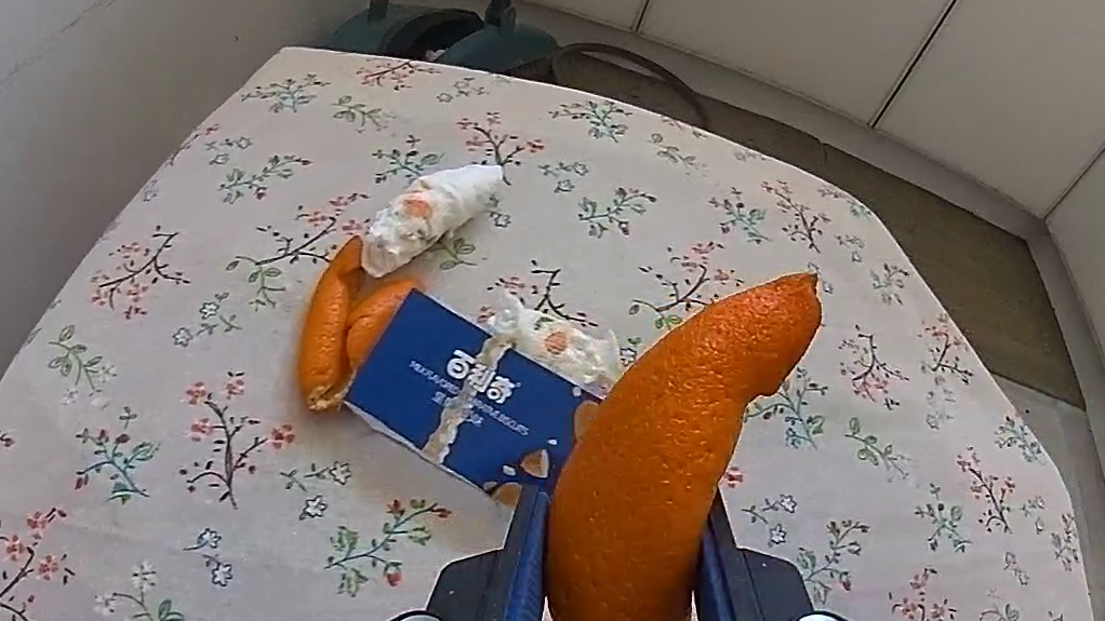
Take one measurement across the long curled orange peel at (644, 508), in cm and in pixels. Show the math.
Actual span ≈ 2.6 cm
Opposite edges: (560, 474), (703, 532)
Apparent span = sqrt((703 - 560)^2 + (532 - 474)^2) = 154 px
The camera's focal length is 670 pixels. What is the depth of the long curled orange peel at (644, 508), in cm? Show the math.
Distance from the camera = focal length * actual span / apparent span = 670 * 2.6 / 154 = 11.3 cm
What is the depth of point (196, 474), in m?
0.222
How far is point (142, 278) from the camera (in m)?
0.259
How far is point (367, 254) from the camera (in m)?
0.280
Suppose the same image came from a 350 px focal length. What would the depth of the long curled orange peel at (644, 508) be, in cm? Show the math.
Distance from the camera = focal length * actual span / apparent span = 350 * 2.6 / 154 = 5.9 cm
